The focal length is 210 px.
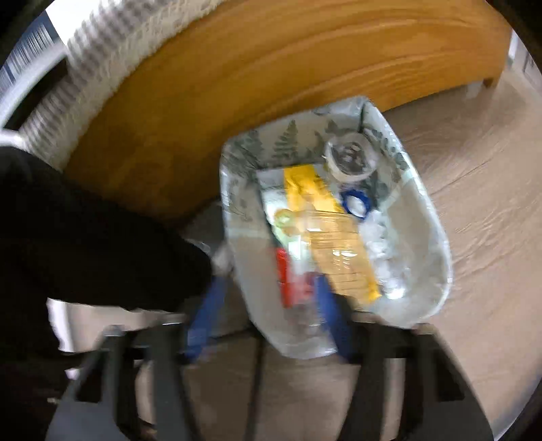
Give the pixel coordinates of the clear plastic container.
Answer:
(342, 251)

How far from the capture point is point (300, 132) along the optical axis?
0.257 metres

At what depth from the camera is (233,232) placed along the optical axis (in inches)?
9.20

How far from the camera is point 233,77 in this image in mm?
193

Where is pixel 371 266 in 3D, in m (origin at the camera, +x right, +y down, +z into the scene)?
(0.151, 0.063, 0.279)

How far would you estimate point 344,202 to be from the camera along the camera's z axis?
0.298 meters

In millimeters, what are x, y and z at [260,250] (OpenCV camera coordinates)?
(-12, 33, 268)

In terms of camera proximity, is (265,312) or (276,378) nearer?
(265,312)

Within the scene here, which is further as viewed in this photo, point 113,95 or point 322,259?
point 322,259

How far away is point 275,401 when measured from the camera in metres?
0.338

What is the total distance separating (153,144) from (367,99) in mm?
282

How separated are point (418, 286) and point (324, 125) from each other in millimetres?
237

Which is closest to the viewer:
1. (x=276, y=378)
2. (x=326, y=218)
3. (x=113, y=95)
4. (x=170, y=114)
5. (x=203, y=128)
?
(x=113, y=95)

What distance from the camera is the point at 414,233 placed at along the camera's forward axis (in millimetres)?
201

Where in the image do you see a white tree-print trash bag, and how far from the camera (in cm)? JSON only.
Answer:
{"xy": [247, 265], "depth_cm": 22.8}

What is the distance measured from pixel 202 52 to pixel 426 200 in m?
0.266

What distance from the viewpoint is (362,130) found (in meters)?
0.241

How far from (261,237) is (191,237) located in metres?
0.208

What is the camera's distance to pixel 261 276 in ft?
0.799
